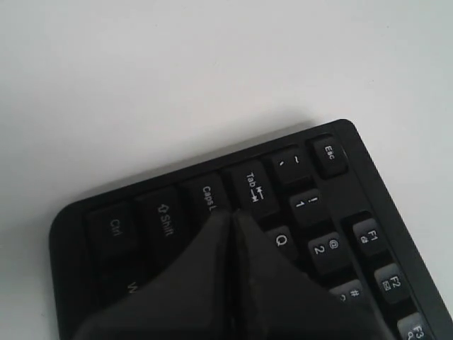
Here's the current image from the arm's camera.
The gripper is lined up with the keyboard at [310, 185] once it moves 0.03 meters to the right and 0.01 meters up.
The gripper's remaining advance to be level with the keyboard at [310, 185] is 0.03 meters.
